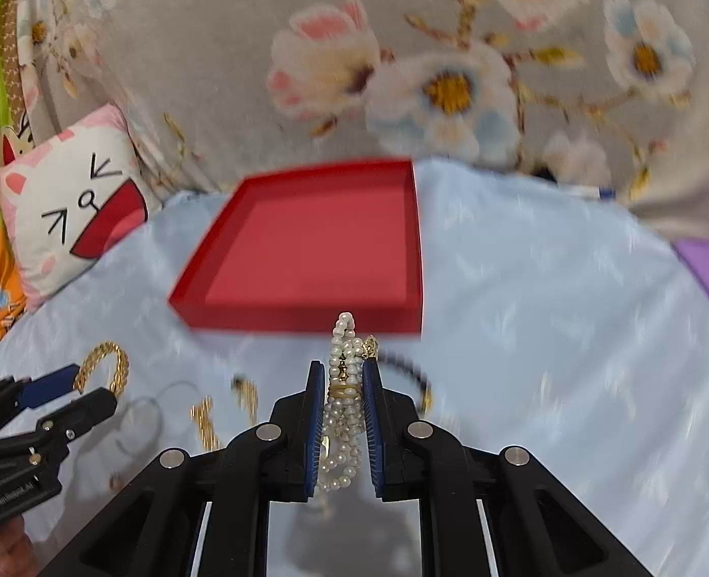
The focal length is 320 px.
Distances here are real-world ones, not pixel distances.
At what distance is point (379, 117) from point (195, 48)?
321 mm

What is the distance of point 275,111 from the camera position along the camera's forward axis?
43.1 cm

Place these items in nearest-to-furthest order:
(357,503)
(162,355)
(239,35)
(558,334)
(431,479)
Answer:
(431,479)
(357,503)
(558,334)
(162,355)
(239,35)

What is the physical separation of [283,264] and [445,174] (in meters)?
0.257

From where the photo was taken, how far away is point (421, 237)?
35.2cm

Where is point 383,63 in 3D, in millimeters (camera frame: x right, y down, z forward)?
(41, -300, 343)

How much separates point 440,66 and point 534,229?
24.0 centimetres

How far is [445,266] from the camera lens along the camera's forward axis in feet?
1.053

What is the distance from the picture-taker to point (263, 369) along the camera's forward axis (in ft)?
0.850

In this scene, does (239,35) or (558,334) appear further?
(239,35)

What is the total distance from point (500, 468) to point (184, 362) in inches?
11.55

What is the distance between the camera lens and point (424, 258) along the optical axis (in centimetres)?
33.2

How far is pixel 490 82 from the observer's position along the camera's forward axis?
32.5 cm

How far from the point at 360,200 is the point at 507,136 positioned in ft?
0.793

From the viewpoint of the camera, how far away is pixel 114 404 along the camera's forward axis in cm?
13.1

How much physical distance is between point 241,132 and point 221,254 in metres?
0.247

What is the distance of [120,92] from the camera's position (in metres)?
0.423

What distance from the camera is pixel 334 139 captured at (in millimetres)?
461

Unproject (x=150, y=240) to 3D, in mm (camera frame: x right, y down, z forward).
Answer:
(-343, -82, 450)

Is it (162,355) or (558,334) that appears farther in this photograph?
(162,355)

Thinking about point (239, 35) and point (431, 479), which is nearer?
point (431, 479)

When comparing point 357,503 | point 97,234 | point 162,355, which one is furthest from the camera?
point 97,234

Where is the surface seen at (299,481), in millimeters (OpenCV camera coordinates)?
(-13, 45, 64)
